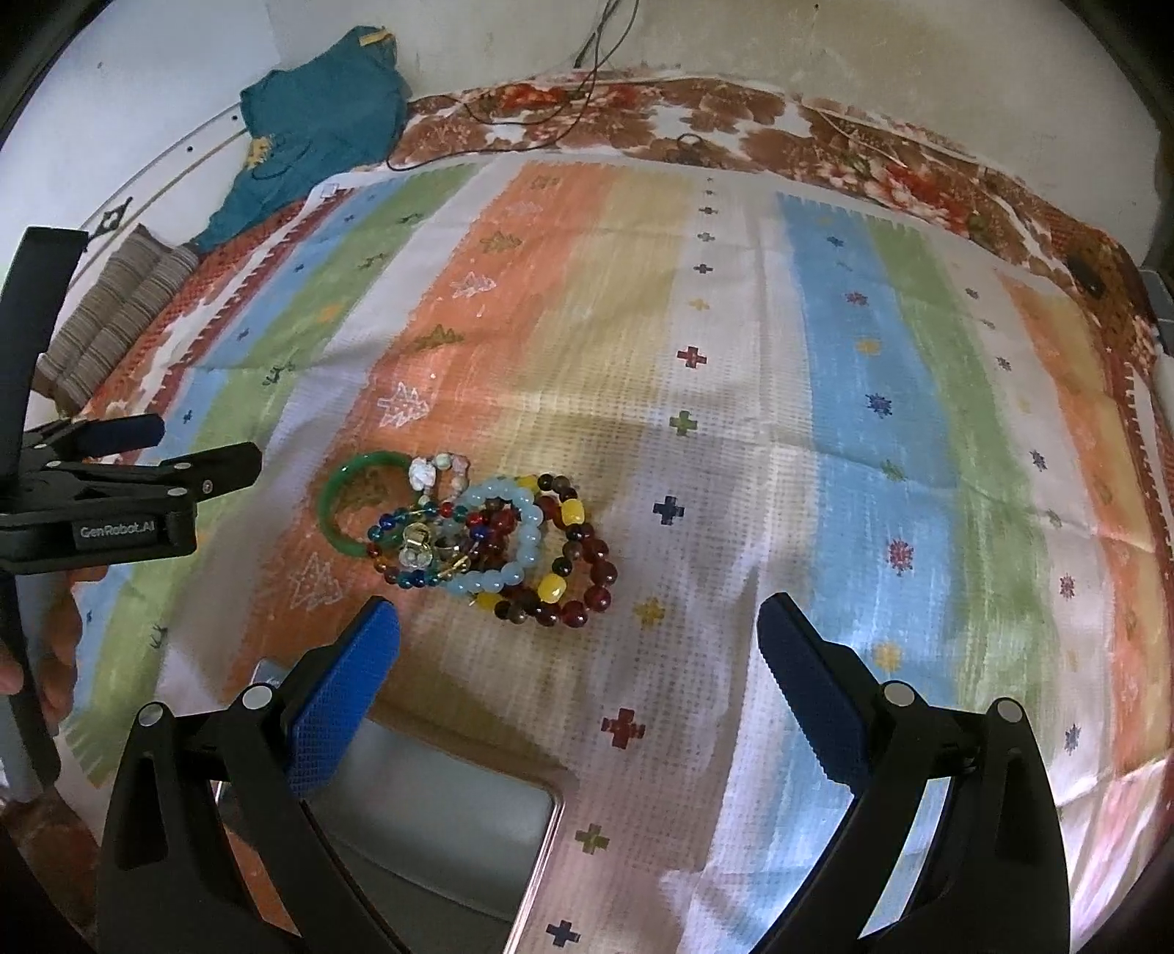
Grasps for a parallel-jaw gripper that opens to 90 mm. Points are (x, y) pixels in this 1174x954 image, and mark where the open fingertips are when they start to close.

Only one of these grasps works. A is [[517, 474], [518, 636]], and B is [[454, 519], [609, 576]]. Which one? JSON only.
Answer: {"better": "A", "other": "slips"}

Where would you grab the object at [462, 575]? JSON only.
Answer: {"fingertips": [[468, 618], [499, 465]]}

